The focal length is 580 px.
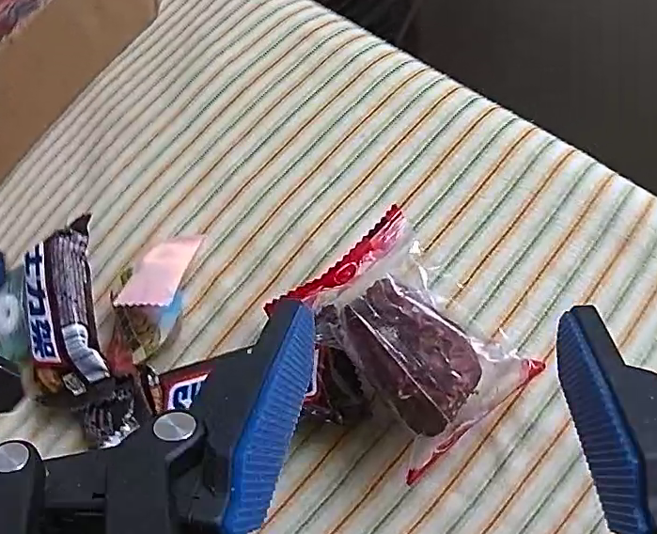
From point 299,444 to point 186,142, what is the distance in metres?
0.138

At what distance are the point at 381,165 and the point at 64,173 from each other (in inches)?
6.18

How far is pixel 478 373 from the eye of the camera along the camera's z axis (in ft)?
0.515

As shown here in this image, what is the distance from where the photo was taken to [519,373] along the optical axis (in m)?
0.165

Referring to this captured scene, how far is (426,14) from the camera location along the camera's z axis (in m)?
0.826

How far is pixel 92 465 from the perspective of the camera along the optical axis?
7.9 cm

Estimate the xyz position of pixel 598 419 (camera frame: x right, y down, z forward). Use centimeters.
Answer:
(4.1, 2.5, 8.2)

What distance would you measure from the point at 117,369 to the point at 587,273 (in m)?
0.170

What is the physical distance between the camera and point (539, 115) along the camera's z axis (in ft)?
2.651

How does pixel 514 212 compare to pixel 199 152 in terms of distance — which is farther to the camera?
pixel 199 152

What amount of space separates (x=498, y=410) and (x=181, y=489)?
126mm

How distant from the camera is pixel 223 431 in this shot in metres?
0.082

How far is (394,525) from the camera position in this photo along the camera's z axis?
17.2cm

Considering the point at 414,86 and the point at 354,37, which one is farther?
the point at 354,37

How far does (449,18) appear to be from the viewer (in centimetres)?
78.6

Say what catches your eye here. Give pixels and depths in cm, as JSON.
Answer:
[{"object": "dark bars", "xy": [54, 317], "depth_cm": 20.9}, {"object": "cake pack", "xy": [416, 345], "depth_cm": 15.9}]

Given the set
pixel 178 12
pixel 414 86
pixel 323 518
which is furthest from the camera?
pixel 178 12

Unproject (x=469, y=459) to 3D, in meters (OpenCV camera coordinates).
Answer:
(0.042, 0.062, 0.173)
